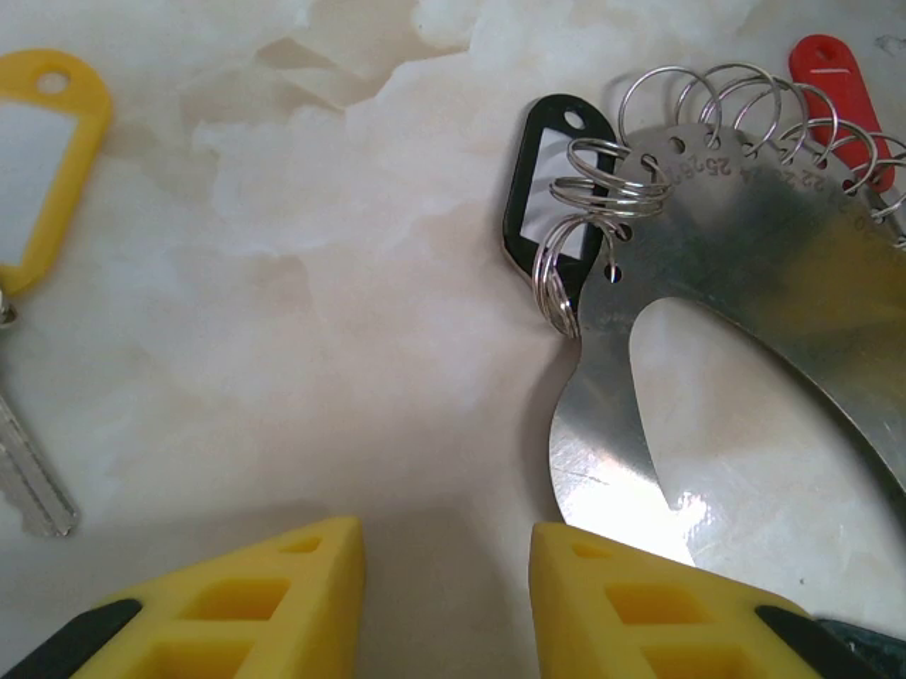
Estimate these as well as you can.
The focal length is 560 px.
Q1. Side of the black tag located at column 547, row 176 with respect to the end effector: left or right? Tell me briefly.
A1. Right for the black tag located at column 547, row 176.

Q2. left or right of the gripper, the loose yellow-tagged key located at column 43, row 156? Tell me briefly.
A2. Left, I think.

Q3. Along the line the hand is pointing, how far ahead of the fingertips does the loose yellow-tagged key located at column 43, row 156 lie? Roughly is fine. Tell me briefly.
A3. 32 millimetres or so.

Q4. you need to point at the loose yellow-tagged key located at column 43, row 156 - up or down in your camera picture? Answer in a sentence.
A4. Shift up, then it points at the loose yellow-tagged key located at column 43, row 156.

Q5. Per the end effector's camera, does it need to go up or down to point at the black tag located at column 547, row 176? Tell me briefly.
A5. Looks like up.

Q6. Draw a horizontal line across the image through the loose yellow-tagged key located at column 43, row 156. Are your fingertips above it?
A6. No.

